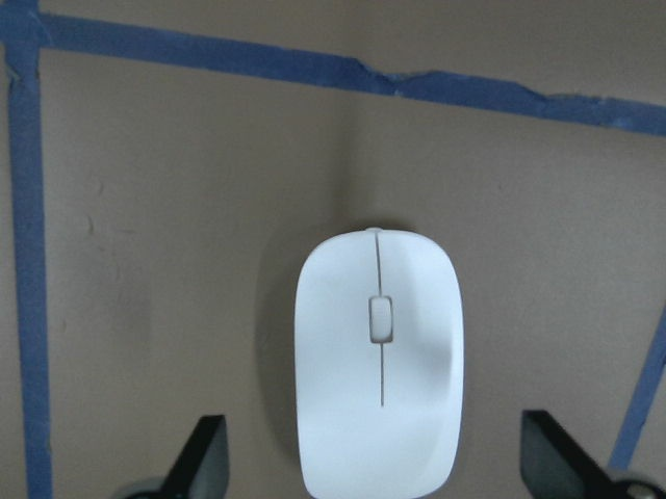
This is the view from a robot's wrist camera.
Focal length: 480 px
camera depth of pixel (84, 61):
148 mm
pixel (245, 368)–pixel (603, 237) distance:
141 mm
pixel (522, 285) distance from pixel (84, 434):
178 mm
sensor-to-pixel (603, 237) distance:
176 mm
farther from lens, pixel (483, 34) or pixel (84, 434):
Pixel (84, 434)
